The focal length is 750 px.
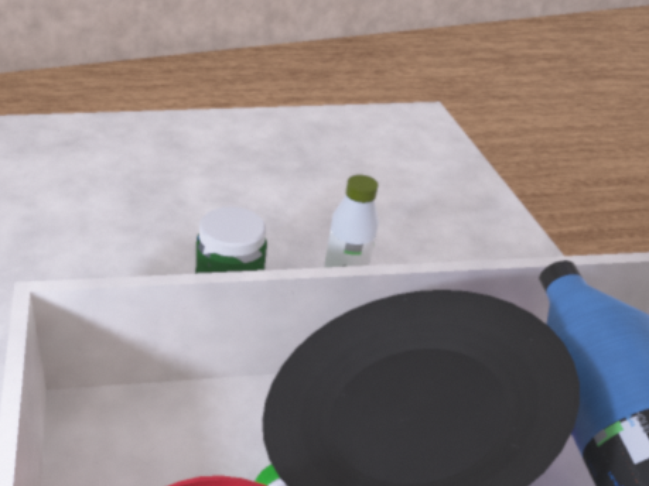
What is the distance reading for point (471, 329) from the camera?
0.60m

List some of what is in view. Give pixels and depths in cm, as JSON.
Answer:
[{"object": "plate", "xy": [420, 409], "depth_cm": 55.3}]

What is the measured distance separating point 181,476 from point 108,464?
62 millimetres

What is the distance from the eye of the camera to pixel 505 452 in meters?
0.50

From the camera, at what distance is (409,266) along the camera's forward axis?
66.9 centimetres

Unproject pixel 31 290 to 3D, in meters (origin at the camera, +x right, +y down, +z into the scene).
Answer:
(-0.233, 0.037, 0.580)

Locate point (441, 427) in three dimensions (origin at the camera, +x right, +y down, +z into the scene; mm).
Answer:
(83, 131, 535)

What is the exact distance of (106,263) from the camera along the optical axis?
0.80 meters

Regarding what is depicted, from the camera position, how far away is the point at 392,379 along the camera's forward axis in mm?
585

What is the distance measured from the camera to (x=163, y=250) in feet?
2.74

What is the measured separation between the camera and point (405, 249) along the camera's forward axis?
89.5 centimetres

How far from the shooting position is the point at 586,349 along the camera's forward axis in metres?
0.55
